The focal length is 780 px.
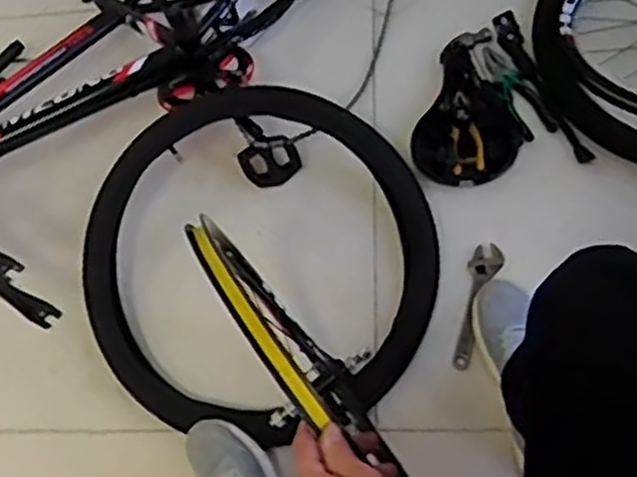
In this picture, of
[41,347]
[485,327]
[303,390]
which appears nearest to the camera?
[303,390]

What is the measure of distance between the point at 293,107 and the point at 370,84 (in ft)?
0.59

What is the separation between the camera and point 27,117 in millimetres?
1217

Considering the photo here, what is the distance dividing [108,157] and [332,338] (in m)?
0.49

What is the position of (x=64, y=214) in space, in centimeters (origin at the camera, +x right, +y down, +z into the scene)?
(-43.2, -4.0, 132.4)

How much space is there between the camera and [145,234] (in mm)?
1216

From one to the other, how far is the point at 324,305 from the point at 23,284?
0.47m

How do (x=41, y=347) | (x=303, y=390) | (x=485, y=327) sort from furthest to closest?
(x=41, y=347)
(x=485, y=327)
(x=303, y=390)

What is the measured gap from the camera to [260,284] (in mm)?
1031

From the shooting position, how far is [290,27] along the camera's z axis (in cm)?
134.8

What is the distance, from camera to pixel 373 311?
1131mm

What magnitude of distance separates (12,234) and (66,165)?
5.78 inches

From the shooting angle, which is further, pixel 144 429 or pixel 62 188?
pixel 62 188

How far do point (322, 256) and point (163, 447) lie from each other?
1.218 ft

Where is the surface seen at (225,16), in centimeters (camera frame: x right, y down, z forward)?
(-14.7, -35.0, 122.8)

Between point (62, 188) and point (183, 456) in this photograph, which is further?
point (62, 188)

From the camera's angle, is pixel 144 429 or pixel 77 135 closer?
pixel 144 429

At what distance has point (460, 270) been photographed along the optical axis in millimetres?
1188

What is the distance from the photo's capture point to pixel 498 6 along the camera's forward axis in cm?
132.0

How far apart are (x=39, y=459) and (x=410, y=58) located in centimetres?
87.6

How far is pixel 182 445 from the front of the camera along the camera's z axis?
113.3 cm

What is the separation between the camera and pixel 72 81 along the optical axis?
1255mm

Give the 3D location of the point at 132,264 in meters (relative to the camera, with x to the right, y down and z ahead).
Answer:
(-0.288, 0.040, 1.208)
